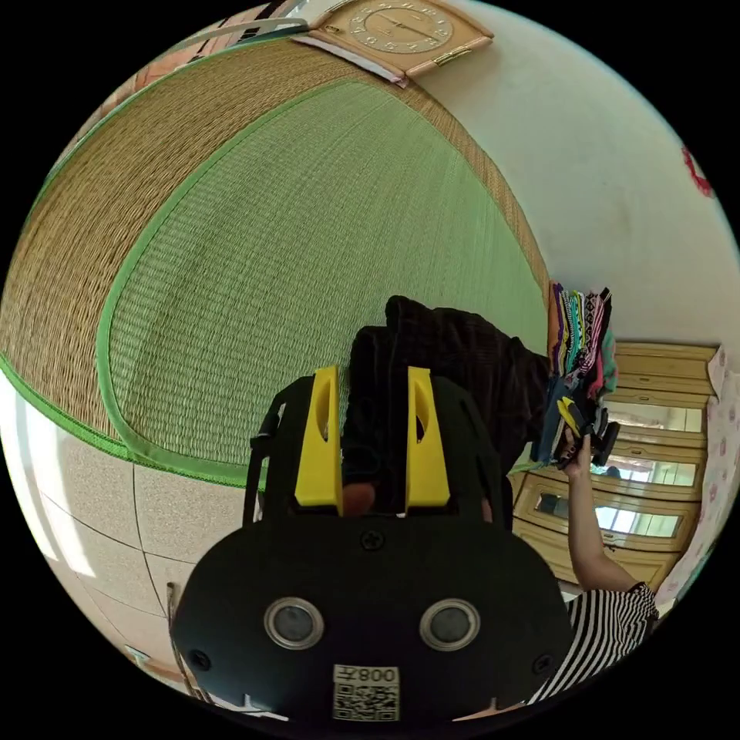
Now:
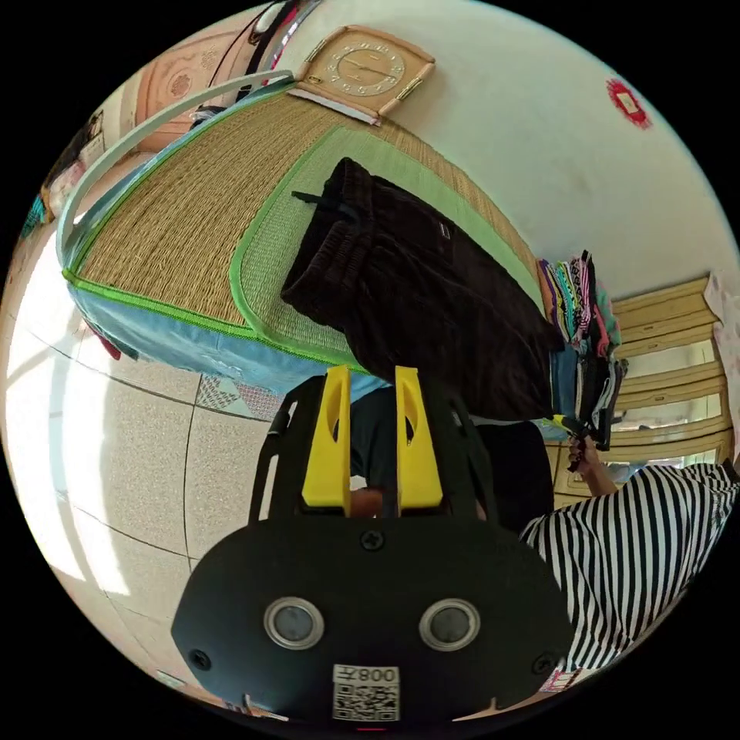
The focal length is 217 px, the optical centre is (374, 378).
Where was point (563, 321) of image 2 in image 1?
[564, 357]
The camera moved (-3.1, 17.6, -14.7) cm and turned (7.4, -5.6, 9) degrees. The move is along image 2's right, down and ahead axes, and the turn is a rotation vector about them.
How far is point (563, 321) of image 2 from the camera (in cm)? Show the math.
In image 1: (564, 357)
Lens distortion: too large to triangulate
Estimated depth ≈ 99.2 cm
